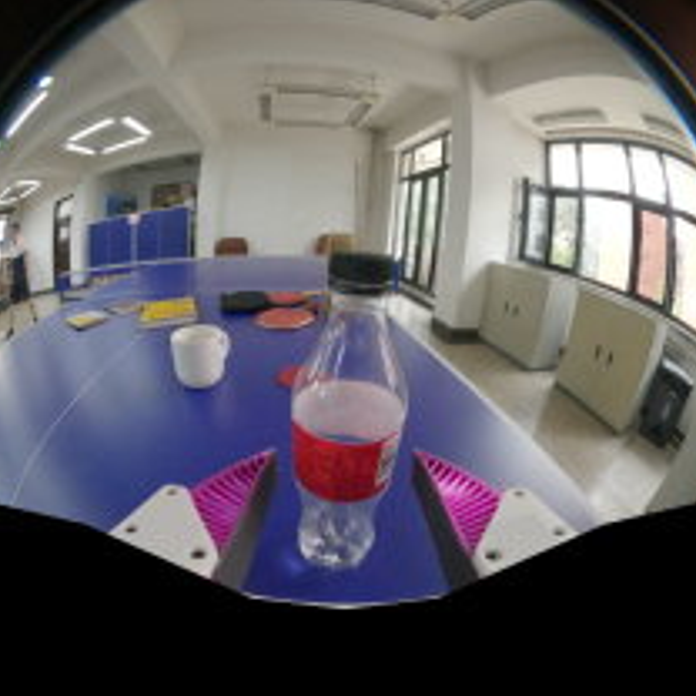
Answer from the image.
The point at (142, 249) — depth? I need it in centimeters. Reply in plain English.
Looking through the camera, the point at (142, 249) is about 500.4 cm away.

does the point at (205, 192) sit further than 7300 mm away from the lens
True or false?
False

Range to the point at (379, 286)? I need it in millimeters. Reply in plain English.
Seen from the camera, the point at (379, 286) lies at a depth of 143 mm.

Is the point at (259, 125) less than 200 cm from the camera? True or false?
False

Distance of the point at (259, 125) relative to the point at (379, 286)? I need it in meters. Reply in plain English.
In the real scene, the point at (379, 286) and the point at (259, 125) are separated by 6.960 m, point to point.

